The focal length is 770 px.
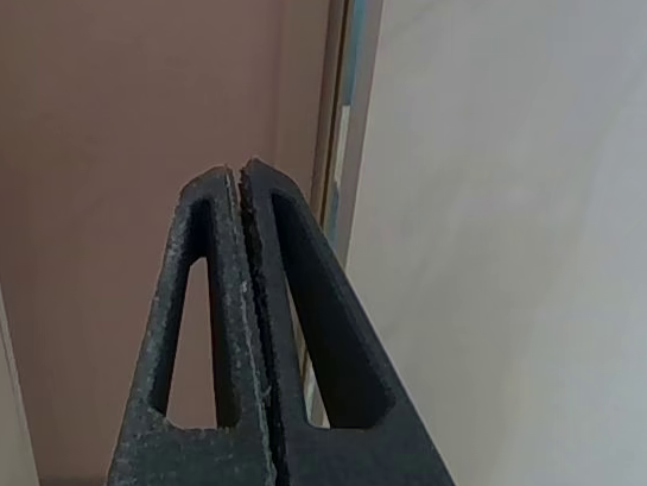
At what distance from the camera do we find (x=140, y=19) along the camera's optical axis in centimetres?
59.5

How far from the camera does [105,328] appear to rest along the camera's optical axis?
2.545 feet

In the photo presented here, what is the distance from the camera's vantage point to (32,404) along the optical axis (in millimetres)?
828

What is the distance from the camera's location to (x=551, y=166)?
639mm

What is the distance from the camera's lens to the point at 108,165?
66.6 centimetres

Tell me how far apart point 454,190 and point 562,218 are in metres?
0.098

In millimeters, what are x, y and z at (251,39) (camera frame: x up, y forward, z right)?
(166, 623, -61)

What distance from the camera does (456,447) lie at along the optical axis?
830 millimetres

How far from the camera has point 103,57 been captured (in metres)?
0.607

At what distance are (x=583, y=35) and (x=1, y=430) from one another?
0.542 m

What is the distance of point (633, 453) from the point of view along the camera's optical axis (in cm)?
88.9

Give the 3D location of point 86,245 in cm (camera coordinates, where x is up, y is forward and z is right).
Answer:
(-0.1, 71.2, -22.8)

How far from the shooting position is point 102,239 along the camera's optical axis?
712 millimetres

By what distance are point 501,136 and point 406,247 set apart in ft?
0.381

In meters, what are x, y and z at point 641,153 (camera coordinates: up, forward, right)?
(0.070, 0.648, 0.237)

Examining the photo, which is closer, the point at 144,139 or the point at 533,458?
the point at 144,139

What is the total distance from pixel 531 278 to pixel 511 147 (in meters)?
0.136

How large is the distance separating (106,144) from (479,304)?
13.97 inches

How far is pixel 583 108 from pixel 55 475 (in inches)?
27.54
